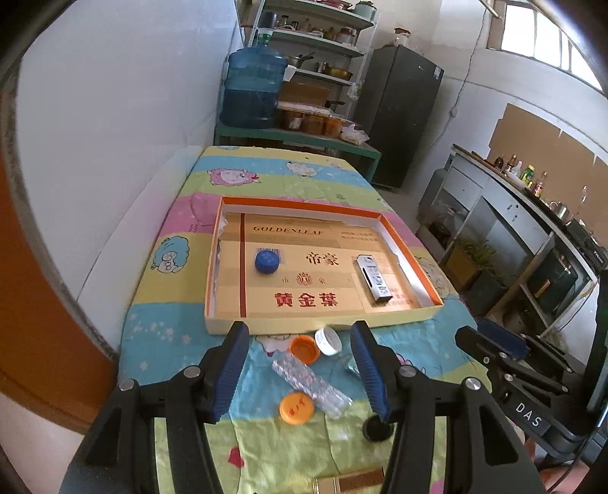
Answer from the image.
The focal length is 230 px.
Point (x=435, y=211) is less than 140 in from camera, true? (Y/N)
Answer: Y
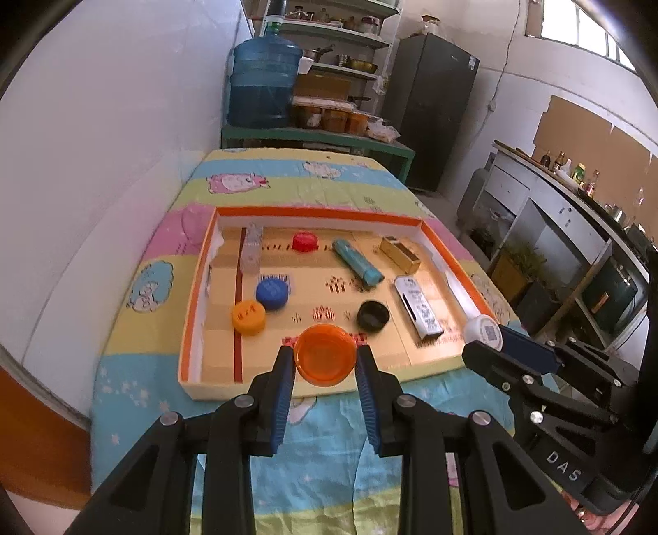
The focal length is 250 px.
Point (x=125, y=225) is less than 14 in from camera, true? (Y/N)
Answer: Y
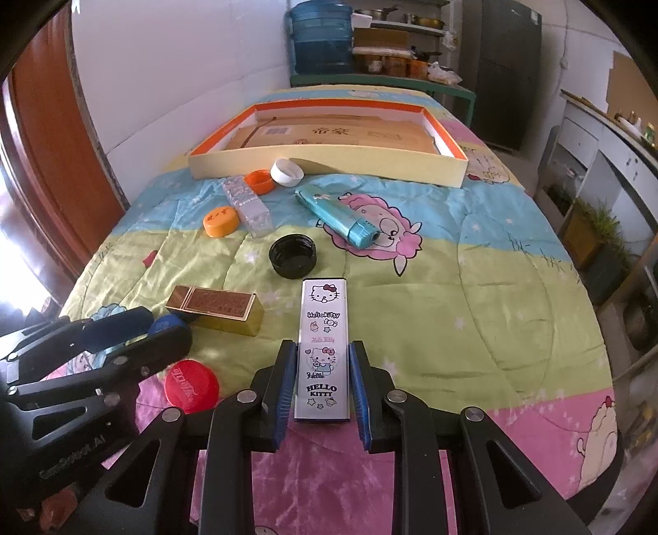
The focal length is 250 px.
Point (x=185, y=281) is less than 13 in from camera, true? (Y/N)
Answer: Y
